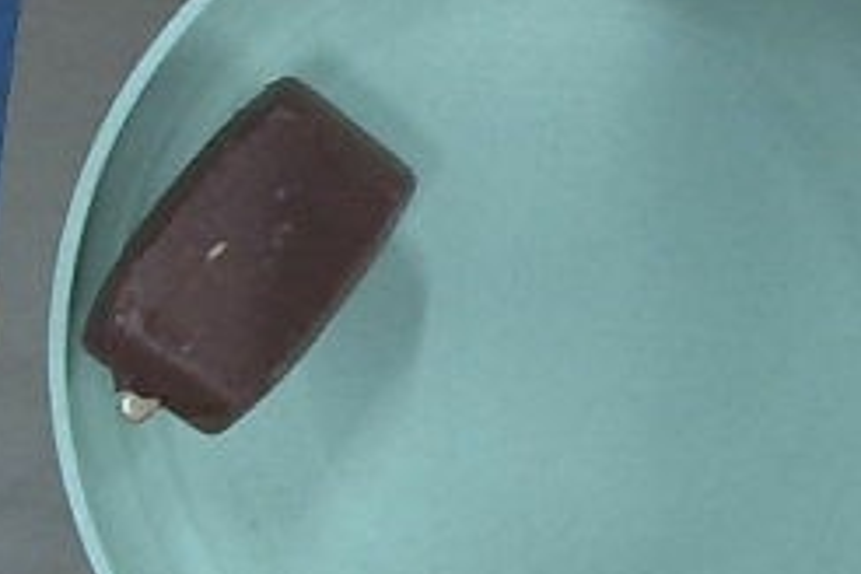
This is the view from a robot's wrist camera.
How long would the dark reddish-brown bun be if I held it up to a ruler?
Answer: 6.3 cm
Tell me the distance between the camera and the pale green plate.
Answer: 33.2 cm
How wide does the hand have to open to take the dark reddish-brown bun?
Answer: 3.6 cm
